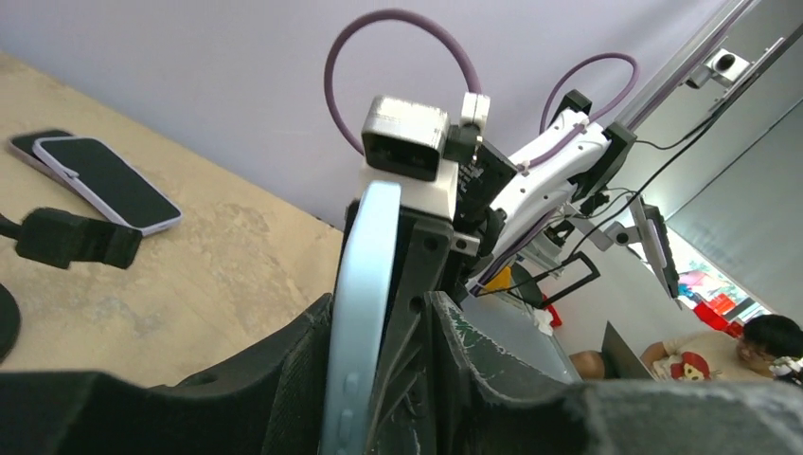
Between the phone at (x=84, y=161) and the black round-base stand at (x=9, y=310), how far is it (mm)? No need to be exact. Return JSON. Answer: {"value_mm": 211}
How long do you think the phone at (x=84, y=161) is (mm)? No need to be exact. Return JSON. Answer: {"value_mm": 159}
